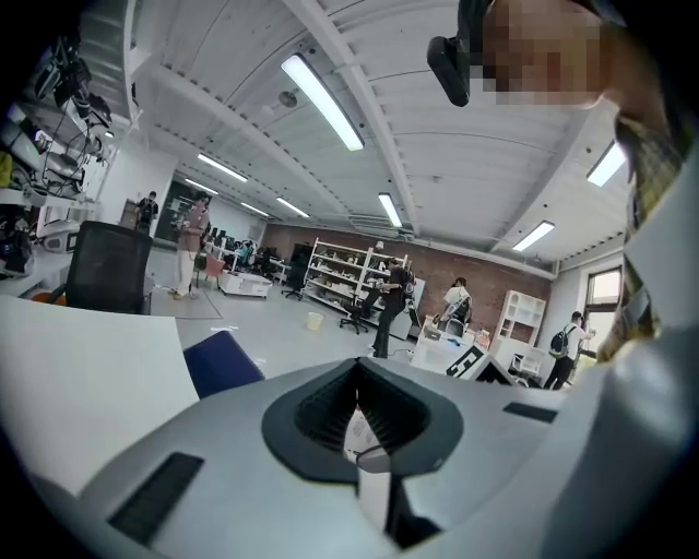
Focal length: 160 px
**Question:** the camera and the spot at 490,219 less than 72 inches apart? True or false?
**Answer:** False.

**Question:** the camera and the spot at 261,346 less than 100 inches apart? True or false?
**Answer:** True.

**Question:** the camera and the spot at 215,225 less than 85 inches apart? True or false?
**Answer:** False.

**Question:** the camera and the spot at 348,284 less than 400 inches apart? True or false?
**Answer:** True.

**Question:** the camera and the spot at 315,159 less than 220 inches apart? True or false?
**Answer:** True.

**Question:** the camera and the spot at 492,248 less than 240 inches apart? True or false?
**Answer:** True.

